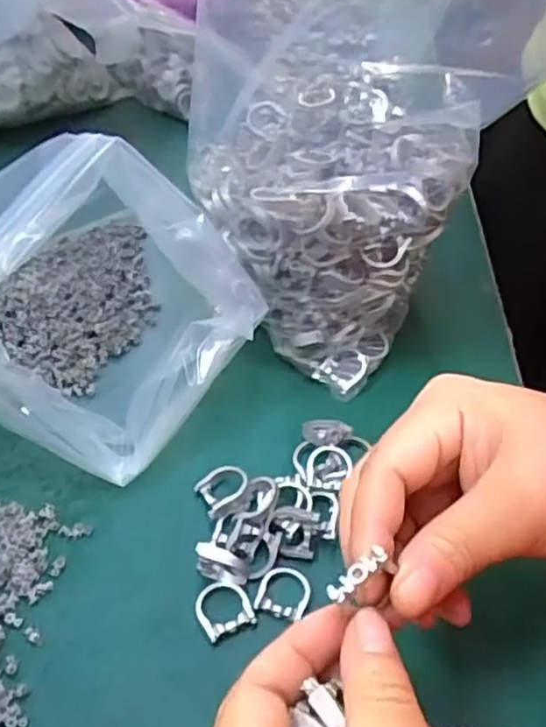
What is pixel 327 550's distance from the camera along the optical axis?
31.9 centimetres

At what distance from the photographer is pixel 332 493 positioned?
332 mm

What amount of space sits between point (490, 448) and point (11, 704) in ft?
0.67

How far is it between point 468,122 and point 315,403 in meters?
0.16

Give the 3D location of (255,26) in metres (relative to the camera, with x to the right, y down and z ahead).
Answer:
(-0.017, -0.321, 0.664)

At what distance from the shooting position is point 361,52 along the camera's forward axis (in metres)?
0.66

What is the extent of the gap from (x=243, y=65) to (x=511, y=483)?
0.48 meters

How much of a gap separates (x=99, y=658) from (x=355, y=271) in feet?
0.71

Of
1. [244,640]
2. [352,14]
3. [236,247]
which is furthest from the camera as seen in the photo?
[352,14]

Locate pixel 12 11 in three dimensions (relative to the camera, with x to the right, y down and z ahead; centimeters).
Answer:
(-17.3, -23.4, 46.1)

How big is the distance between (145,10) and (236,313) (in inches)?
12.13

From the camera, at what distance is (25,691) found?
0.893 ft

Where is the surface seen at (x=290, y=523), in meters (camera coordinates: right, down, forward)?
(0.008, 0.072, 0.316)

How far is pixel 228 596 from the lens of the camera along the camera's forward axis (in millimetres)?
300

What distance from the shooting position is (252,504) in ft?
1.09

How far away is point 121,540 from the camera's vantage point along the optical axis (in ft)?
1.05

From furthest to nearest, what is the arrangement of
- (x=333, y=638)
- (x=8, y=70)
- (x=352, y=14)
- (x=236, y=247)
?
(x=352, y=14)
(x=8, y=70)
(x=236, y=247)
(x=333, y=638)

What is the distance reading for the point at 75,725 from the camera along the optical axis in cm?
26.6

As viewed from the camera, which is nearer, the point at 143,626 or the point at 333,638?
the point at 333,638

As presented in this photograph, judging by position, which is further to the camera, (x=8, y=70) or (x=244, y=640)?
(x=8, y=70)

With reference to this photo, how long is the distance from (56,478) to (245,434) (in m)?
0.10

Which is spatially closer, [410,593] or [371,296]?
[410,593]

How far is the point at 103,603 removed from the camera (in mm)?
300
